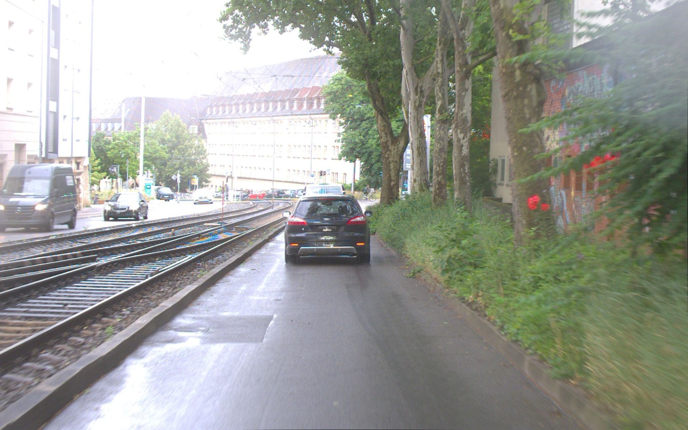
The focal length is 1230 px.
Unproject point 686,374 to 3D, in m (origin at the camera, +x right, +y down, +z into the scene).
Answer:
(1.71, 0.81, 6.10)

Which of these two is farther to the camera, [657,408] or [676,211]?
[676,211]

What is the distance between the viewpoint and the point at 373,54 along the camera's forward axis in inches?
1901

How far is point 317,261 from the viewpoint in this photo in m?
25.5

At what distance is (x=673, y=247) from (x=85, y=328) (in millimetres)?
6431

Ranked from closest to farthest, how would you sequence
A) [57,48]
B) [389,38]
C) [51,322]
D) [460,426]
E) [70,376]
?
[460,426] → [70,376] → [51,322] → [389,38] → [57,48]

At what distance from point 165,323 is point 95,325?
1.08m

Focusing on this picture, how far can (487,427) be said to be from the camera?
7.73 m

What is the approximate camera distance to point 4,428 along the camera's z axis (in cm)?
687

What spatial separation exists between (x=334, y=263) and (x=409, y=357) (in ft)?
46.0

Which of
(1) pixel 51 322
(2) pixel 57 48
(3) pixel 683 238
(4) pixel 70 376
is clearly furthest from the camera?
(2) pixel 57 48

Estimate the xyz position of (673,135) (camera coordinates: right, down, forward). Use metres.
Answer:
(2.29, -0.51, 8.48)

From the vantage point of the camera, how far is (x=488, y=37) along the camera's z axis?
23196 millimetres

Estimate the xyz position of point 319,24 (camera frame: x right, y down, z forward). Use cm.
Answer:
(-103, -873, 5805)

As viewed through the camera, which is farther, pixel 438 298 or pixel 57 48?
pixel 57 48

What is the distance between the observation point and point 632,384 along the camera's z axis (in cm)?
775

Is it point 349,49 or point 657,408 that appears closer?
point 657,408

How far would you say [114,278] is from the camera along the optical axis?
21345mm

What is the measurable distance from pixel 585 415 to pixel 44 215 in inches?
1546

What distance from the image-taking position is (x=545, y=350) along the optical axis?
10.3 metres

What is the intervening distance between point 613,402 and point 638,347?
0.42 metres

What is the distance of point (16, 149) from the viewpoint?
2433 inches

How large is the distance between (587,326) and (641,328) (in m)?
1.57
